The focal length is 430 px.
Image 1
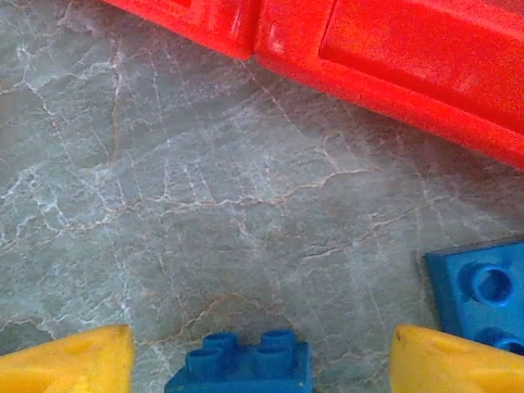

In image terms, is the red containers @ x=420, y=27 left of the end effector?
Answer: no
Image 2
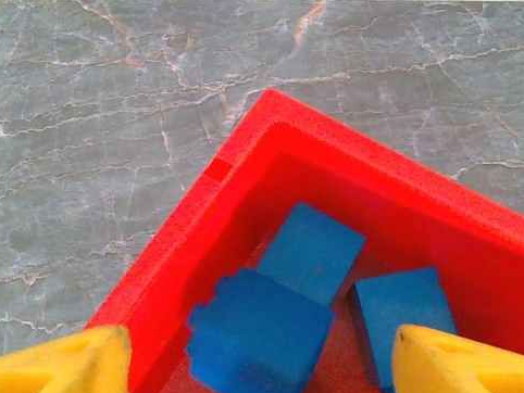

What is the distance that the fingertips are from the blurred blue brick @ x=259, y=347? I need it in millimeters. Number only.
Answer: 49
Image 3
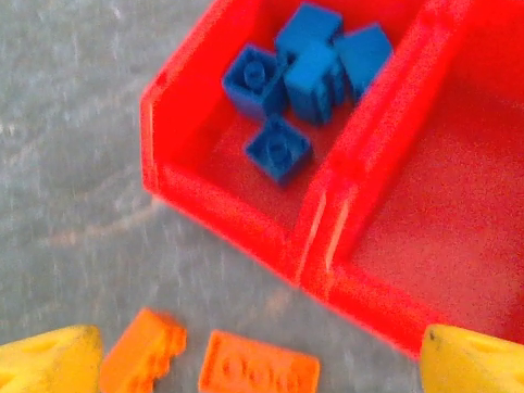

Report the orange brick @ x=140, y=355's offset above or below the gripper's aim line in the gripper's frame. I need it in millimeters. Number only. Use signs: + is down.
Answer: 115
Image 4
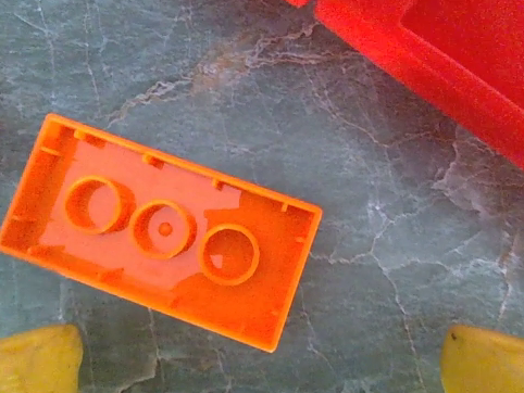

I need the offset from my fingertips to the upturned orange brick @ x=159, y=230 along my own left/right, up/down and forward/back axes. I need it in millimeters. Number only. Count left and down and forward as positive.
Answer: 23, -22, 12
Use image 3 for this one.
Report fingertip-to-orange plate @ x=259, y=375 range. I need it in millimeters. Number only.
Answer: 159
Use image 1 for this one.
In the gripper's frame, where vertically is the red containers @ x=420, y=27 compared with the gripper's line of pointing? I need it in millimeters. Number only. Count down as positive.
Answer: -64
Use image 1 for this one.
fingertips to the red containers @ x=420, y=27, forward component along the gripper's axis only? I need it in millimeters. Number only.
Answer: 20
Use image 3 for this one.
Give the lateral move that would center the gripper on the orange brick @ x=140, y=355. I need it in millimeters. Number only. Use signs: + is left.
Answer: 67
